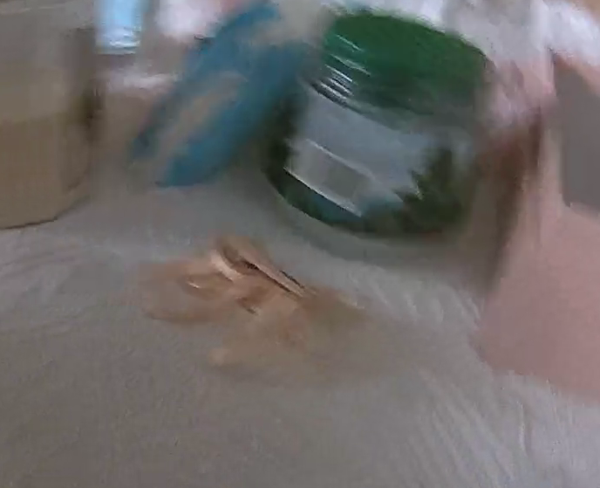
Point to a green-lidded jar, then give the depth in millimetres. x=388, y=134, 227 mm
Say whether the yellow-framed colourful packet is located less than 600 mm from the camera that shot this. I can't tell, because I don't see any yellow-framed colourful packet.
